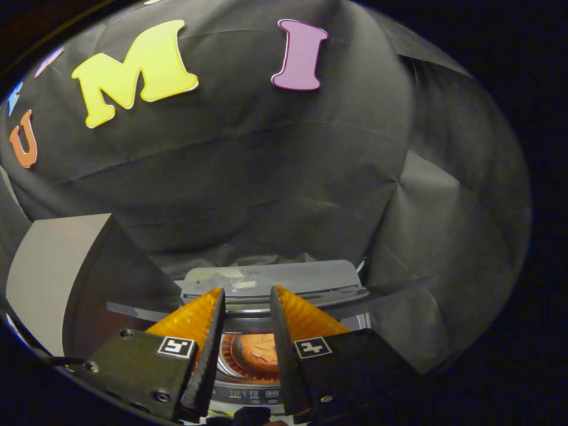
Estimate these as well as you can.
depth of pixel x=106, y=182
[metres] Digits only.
0.433
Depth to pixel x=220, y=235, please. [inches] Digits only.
32.5
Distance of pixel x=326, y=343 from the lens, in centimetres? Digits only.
6.6
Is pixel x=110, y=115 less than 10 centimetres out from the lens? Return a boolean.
false
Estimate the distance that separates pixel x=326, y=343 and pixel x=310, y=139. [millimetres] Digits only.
607
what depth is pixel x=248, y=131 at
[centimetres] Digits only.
49.6
